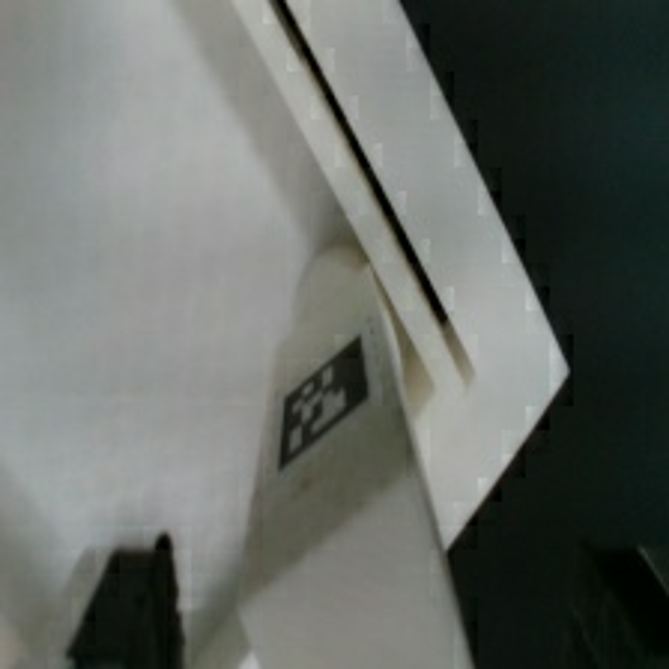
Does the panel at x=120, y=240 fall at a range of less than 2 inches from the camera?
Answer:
No
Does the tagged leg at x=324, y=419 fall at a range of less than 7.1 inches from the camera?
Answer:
Yes
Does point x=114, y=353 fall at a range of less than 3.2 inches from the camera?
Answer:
No
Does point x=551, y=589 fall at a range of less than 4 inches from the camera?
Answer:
No
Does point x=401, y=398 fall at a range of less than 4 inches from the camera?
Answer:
Yes
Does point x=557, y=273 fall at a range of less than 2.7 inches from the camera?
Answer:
No
